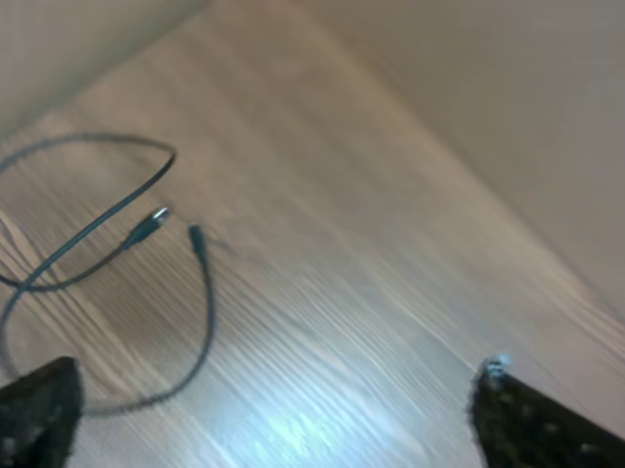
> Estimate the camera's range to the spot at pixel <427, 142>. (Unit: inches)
18.4 inches
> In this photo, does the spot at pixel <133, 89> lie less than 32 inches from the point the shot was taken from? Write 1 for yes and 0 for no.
1
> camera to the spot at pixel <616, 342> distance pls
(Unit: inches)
18.3 inches
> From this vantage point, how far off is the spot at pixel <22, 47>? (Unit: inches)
13.0 inches
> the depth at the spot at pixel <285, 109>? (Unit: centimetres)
43.2 centimetres
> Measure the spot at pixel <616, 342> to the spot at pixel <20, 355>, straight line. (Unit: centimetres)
57.4 centimetres
